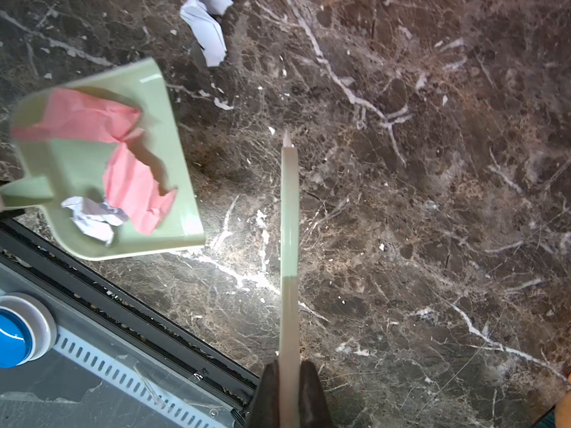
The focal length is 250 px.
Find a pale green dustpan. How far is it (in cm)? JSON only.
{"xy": [63, 165], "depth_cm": 21.1}
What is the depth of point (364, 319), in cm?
31.8
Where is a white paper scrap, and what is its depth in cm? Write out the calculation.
Position in the image: (93, 217)
Opposite edges: (83, 233), (98, 204)
Span in the image = √((98 − 83)² + (233 − 204)²) = 33 px
Actual span ≈ 2.8 cm
Distance = focal length × actual span / span in the image = 250 × 2.8 / 33 = 21.2 cm
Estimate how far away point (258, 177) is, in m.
0.28
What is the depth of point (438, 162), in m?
0.28
